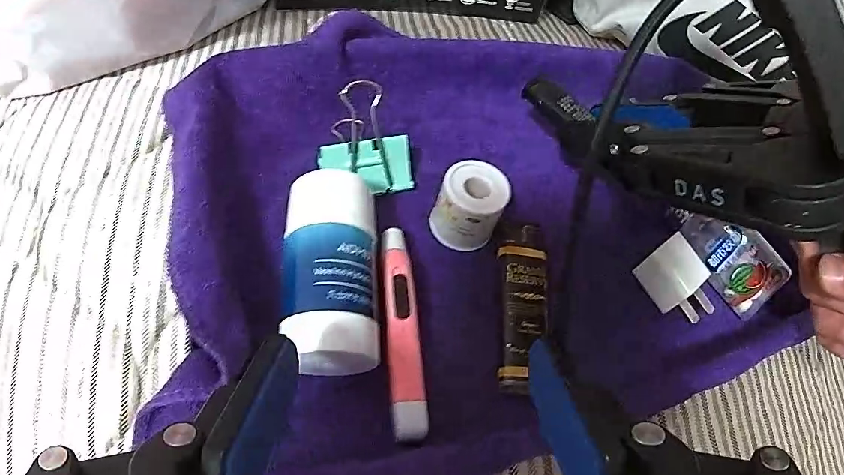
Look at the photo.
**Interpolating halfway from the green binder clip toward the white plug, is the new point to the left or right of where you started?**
right

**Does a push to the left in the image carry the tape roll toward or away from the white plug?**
away from

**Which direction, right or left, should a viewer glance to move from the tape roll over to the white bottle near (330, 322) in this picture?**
left

